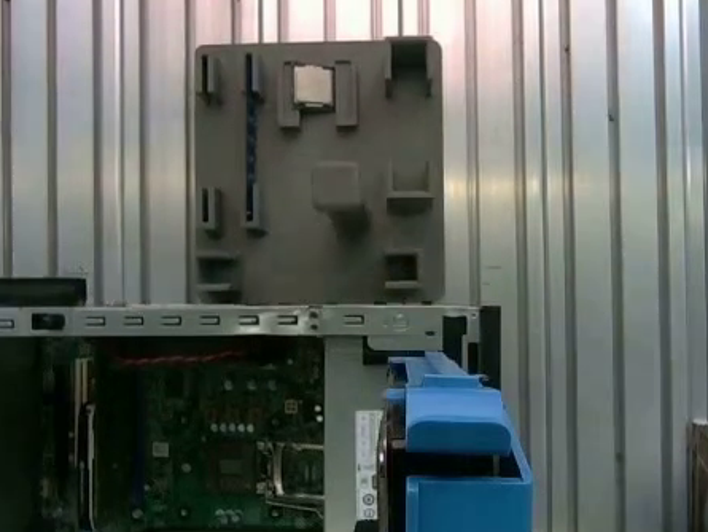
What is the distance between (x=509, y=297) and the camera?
0.52m

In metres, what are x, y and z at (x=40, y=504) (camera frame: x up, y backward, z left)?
(-0.196, -0.520, 0.257)

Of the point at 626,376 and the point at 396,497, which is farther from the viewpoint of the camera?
the point at 626,376

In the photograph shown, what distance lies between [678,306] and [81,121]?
1.746 feet

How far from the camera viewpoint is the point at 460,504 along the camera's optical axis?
0.10 metres

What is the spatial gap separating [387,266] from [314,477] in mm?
180

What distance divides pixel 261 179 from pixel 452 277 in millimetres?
180

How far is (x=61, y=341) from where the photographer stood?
0.53 m

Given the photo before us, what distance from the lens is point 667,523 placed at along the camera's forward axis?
49.9 cm

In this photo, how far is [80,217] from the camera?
55.8 centimetres

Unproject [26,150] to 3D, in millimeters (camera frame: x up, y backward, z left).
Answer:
(98, -566, 281)

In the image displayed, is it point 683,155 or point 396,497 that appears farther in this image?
point 683,155

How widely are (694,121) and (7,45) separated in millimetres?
594

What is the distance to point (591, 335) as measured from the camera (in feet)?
1.69

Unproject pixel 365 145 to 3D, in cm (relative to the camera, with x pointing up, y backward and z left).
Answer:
(9.9, -53.4, -1.0)

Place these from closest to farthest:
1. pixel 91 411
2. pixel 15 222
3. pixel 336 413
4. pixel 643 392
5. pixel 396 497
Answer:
1. pixel 396 497
2. pixel 336 413
3. pixel 91 411
4. pixel 643 392
5. pixel 15 222

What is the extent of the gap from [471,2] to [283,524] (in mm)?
464

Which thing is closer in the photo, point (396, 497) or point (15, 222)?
point (396, 497)

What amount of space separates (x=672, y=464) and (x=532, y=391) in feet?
0.44

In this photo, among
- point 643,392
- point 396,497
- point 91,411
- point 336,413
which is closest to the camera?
point 396,497

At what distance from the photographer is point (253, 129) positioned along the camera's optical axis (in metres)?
0.54

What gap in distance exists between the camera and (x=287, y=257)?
534 millimetres

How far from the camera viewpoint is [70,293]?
0.40 meters
